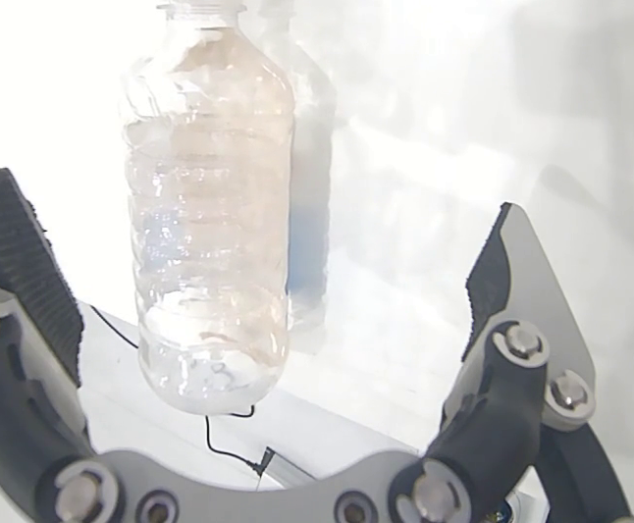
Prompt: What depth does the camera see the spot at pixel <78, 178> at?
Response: 259 millimeters

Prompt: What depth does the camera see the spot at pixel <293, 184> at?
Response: 203 millimeters

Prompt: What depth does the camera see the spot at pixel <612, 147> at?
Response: 150 millimeters

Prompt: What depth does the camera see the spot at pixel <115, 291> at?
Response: 291 millimeters

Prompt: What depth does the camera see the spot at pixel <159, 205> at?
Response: 165 millimeters

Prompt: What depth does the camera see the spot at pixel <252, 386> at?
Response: 201 millimeters

